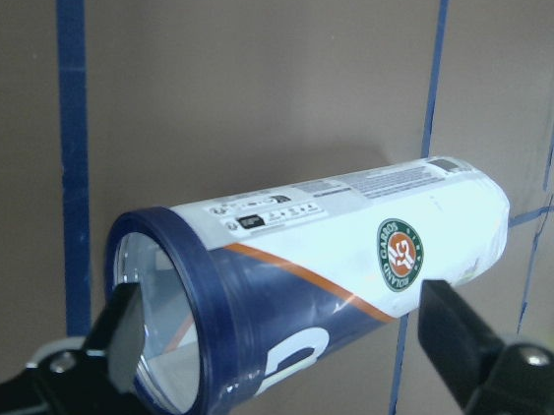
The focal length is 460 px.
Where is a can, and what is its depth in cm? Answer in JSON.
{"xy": [262, 280], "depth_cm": 14.9}
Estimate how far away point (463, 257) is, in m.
0.222
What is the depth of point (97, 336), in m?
0.110
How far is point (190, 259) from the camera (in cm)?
14.2
